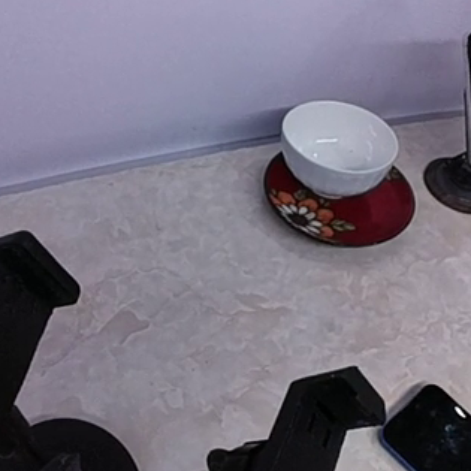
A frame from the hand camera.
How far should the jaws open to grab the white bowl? 11.6 centimeters
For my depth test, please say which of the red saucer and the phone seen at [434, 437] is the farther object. the red saucer
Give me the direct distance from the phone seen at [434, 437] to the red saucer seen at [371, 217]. 23.9 centimeters
